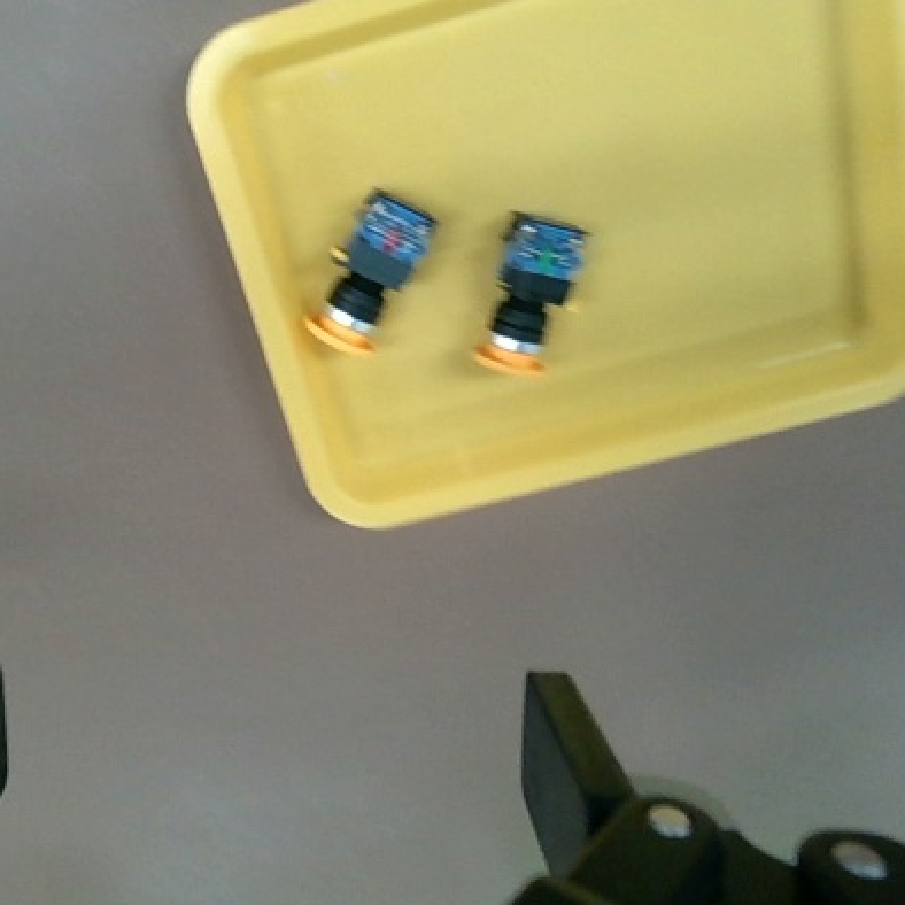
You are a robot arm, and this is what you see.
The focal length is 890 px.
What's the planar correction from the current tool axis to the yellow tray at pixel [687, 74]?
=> right by 184 mm / up by 171 mm
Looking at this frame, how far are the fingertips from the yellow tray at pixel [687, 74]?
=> 379 mm
